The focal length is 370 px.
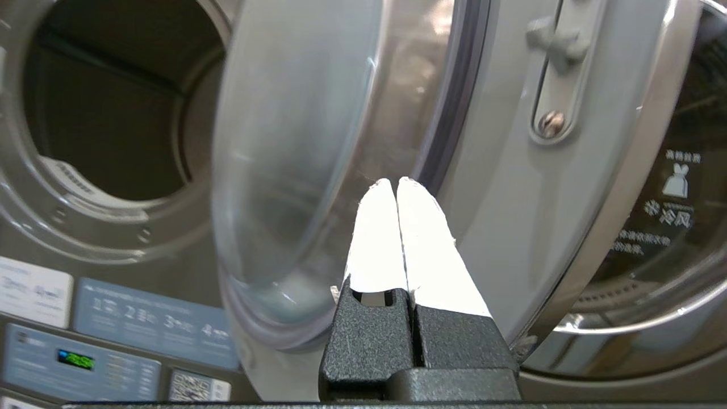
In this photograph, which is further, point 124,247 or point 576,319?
point 124,247

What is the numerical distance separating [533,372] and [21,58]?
952mm

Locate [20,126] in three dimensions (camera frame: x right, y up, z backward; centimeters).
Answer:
(-60.4, 13.5, -64.3)

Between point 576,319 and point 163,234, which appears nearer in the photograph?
point 576,319

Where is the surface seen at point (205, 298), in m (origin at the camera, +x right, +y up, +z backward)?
(-0.249, -0.147, -0.574)

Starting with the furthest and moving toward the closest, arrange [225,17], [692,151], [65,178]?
1. [65,178]
2. [225,17]
3. [692,151]

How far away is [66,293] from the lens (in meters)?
0.60

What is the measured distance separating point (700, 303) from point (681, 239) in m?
0.07

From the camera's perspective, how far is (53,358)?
24.05 inches

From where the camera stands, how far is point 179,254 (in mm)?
574

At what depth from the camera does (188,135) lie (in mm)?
1215

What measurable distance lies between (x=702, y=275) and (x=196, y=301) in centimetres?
67.0

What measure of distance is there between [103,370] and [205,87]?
34.66 inches

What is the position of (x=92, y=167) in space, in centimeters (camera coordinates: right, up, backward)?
(-53.3, 7.1, -71.7)

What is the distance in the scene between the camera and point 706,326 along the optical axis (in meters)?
0.42

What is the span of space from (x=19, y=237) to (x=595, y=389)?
895 millimetres

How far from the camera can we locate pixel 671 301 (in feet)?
1.41

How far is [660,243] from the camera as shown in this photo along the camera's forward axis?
428 mm

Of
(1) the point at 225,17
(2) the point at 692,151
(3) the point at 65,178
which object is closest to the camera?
(2) the point at 692,151

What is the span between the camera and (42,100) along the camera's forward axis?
68.0 centimetres

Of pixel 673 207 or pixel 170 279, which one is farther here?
pixel 170 279

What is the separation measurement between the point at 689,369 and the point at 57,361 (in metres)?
0.92

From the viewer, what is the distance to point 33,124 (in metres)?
0.66
